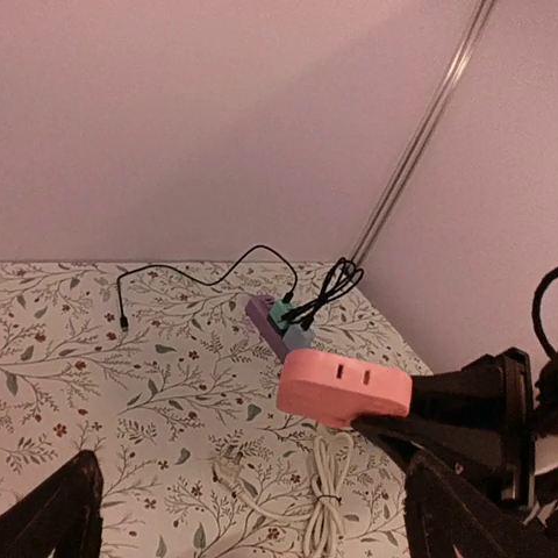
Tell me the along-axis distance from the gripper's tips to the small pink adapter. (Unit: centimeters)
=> approx. 7 centimetres
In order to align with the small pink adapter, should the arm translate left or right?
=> right
